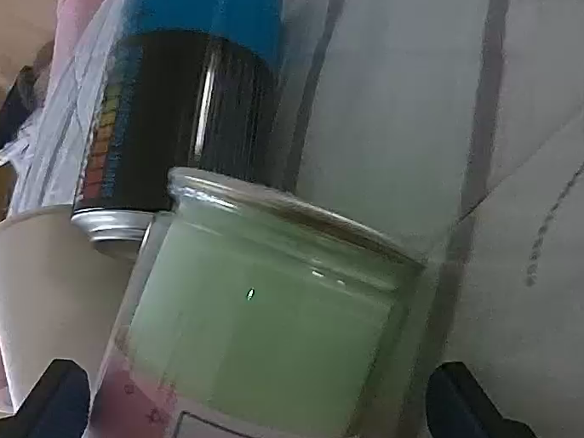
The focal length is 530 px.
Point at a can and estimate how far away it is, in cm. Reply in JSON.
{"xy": [191, 66], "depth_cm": 15.9}
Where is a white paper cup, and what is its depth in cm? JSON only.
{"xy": [54, 289], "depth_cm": 17.8}
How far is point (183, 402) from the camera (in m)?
0.10
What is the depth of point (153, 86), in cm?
15.7
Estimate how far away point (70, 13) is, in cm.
107.3
